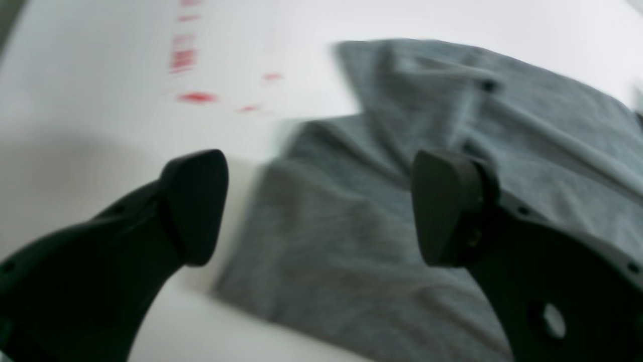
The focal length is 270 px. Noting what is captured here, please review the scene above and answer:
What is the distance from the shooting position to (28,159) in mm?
187

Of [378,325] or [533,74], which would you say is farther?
[533,74]

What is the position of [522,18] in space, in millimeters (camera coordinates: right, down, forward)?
(247, -209, 340)

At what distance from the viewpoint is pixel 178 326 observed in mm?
180

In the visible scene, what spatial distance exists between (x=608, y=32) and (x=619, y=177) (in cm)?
22.6

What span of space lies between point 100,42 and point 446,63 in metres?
0.322

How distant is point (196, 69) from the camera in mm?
232

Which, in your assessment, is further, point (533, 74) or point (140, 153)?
point (533, 74)

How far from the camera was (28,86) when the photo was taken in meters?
0.200

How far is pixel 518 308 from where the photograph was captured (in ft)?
0.213

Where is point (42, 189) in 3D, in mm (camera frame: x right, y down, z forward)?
(-196, 4, 184)

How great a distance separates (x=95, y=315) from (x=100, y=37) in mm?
263

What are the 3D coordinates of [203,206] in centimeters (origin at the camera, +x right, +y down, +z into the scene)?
(-4.0, 0.7, 8.8)

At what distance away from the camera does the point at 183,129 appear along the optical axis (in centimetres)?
21.6

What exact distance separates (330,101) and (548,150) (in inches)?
9.48

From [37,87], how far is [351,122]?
246 mm

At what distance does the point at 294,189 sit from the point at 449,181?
157mm

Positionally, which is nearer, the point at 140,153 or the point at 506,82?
the point at 140,153

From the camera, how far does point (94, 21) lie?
0.225 metres

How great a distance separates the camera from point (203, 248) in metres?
0.087

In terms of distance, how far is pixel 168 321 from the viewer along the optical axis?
7.08 inches
